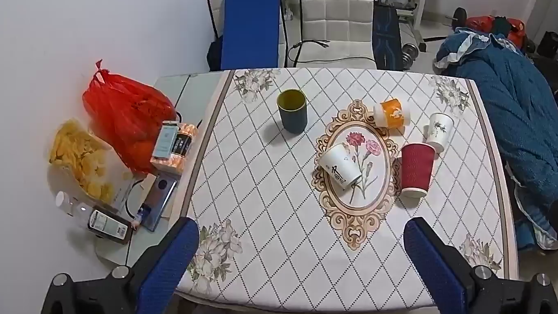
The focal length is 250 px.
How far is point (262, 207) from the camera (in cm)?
58.5
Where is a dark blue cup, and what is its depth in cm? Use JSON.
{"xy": [292, 111], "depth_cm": 59.2}
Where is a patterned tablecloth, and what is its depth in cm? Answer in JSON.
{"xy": [281, 260], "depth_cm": 51.4}
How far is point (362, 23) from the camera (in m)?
1.267
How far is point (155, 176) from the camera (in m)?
0.639
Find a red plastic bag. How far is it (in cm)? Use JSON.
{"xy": [128, 112], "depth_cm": 57.6}
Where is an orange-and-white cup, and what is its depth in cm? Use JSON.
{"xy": [392, 111], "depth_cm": 61.6}
